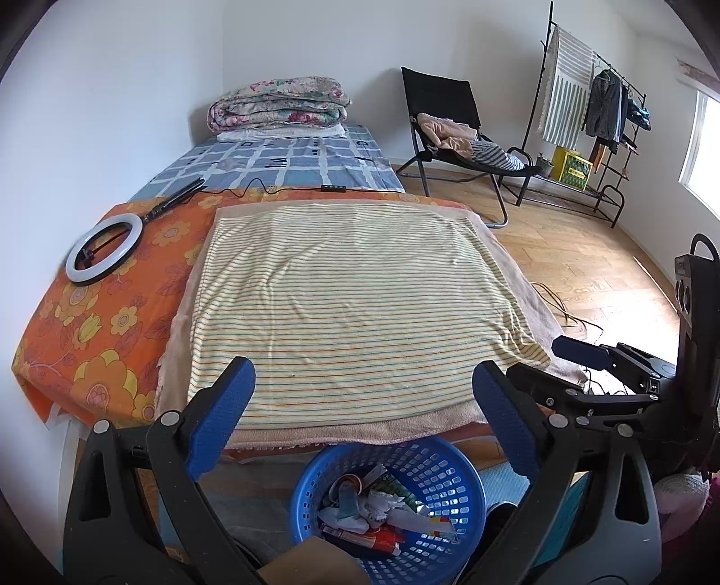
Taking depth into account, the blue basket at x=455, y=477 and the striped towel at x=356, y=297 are 319 mm apart.
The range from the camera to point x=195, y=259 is 467 mm.
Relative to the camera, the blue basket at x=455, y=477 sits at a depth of 316 mm.
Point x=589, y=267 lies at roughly 1227 mm from the camera.
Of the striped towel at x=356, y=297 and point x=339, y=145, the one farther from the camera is point x=339, y=145.
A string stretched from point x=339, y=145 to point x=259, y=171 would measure 480 mm.
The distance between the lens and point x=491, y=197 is 1696 mm.
